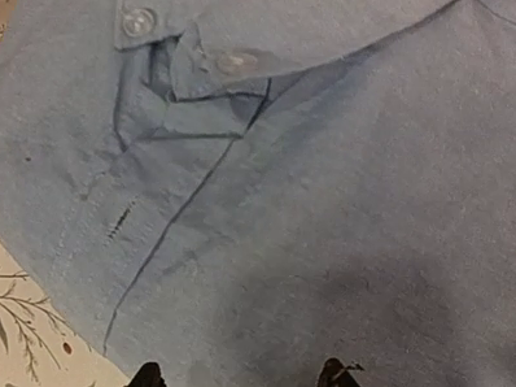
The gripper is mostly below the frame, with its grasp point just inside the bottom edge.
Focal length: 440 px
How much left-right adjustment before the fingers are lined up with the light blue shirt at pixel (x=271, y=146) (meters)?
0.010 m right.

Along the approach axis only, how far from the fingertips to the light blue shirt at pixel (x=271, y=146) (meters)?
0.061 m.

